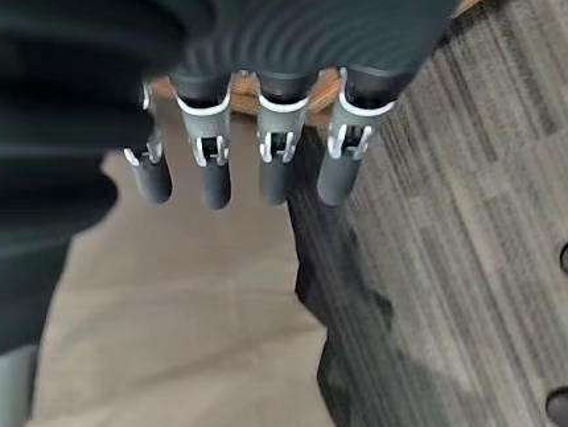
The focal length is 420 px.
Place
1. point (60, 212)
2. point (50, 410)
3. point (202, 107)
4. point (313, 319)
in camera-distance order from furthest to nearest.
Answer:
point (313, 319) > point (50, 410) > point (202, 107) > point (60, 212)

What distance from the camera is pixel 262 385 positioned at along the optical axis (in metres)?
0.45

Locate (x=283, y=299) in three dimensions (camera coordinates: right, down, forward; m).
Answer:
(-0.001, 0.112, 0.541)

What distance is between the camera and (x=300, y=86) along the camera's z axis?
12.9 centimetres

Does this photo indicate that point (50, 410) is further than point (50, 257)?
Yes

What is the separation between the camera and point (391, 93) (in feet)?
0.38

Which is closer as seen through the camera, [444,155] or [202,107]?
[202,107]

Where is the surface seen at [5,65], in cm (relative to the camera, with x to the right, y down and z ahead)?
(-3.1, -1.7, 4.6)

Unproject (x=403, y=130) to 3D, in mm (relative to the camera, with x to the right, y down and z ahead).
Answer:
(183, -127, 718)

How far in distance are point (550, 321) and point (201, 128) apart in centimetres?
66.6

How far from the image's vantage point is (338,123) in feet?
0.44

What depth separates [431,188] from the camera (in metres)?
0.70

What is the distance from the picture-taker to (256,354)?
0.46 m

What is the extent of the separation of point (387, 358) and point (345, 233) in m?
0.23

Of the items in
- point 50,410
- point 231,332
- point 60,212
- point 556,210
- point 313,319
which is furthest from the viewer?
point 556,210

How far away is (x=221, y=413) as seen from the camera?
0.40 meters

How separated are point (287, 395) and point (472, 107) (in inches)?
19.46

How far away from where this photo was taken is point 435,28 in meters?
0.09

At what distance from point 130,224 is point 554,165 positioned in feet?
1.89

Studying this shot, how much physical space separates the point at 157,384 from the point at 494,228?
0.54m

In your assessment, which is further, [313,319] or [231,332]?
[313,319]

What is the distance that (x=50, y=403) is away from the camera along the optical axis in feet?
0.97

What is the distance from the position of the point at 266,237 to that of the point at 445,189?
0.30 metres
